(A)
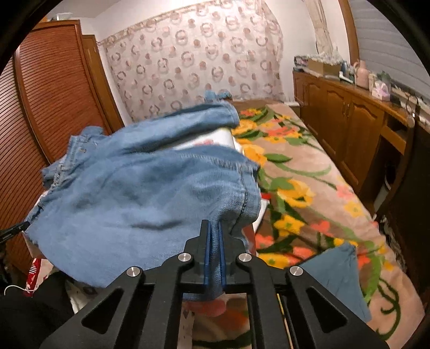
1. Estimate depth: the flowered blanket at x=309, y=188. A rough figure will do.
20 inches
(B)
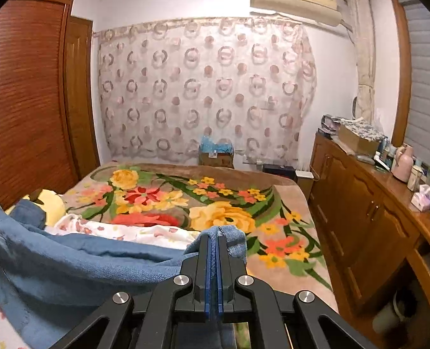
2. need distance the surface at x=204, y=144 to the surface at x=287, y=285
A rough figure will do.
62 inches
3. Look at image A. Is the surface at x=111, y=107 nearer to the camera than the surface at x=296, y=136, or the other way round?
the surface at x=296, y=136
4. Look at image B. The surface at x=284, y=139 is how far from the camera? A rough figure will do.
76 inches
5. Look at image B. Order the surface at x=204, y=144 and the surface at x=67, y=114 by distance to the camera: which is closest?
the surface at x=67, y=114
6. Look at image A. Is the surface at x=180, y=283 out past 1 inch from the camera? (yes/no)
yes
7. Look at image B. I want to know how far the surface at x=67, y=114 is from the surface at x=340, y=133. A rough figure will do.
83 inches
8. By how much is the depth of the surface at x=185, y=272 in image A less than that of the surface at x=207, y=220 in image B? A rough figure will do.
32 inches
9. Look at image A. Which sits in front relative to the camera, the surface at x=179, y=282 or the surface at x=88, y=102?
the surface at x=179, y=282
